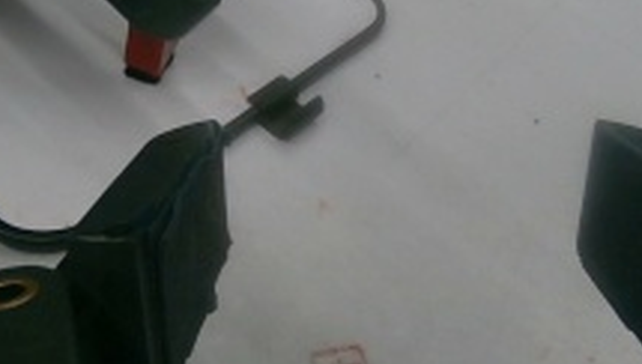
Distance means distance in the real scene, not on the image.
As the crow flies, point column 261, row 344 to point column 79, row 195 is 0.063 metres.
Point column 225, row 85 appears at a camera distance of 0.209 metres.
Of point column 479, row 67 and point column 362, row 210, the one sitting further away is point column 479, row 67.
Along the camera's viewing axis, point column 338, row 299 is 0.173 metres out.
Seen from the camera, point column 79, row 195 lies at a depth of 0.175 metres.
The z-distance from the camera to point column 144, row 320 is 0.072 metres.
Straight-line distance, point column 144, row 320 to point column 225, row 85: 0.145 metres.
